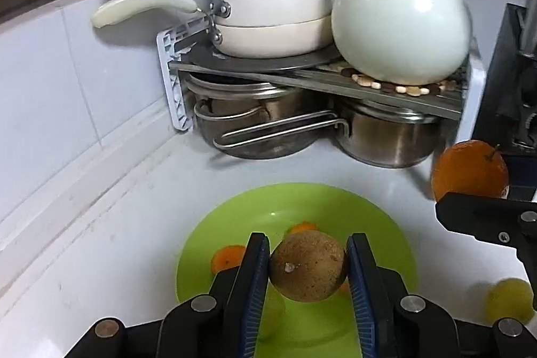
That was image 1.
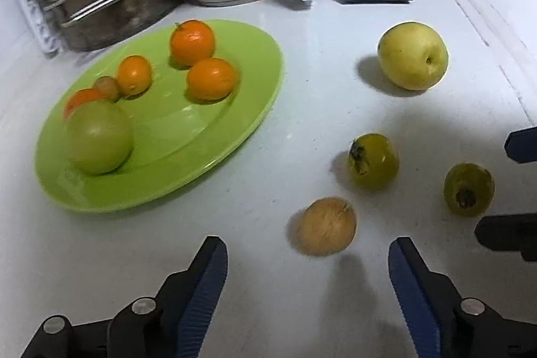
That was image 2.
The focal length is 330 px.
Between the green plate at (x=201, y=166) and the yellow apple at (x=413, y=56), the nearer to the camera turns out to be the green plate.
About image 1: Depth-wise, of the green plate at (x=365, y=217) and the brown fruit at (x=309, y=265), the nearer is the brown fruit.
